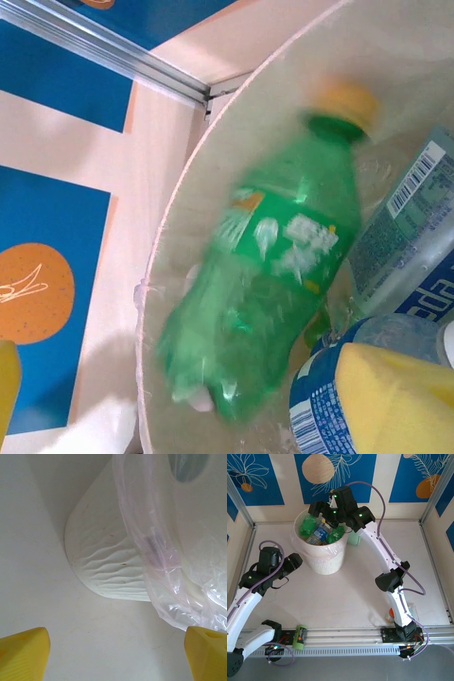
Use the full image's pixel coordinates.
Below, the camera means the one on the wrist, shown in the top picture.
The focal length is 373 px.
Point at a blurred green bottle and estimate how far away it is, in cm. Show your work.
Location: (270, 284)
Edge pixels: (199, 399), (361, 85)
Size in pixels = sqrt((361 - 199)^2 + (399 - 85)^2) = 353 px
True size: about 18.6 cm
Depth = focal length * true size / size in pixels = 373 * 18.6 / 353 = 19.7 cm
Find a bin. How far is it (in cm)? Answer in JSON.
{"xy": [156, 312], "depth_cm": 21.1}
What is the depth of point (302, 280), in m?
0.182
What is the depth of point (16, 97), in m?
0.550
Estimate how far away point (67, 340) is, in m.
0.628
